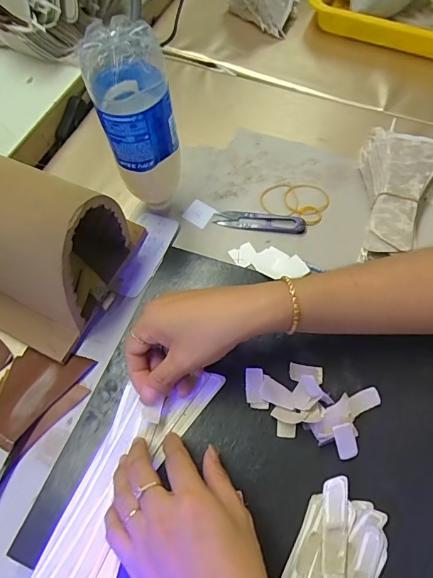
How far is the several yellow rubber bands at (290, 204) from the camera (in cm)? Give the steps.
Edges: (263, 190), (325, 210)
True size ≈ 7.5 cm
Size in the image = √((325 - 263)² + (210 - 190)²) = 65 px
Focal length ≈ 420 px
Depth = focal length · true size / size in the image = 420 · 7.5 / 65 = 48.5 cm
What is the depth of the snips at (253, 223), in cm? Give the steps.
Edges: (212, 218), (306, 226)
True size ≈ 10.7 cm
Size in the image = √((306 - 212)² + (226 - 218)²) = 94 px
Depth = focal length · true size / size in the image = 420 · 10.7 / 94 = 47.8 cm
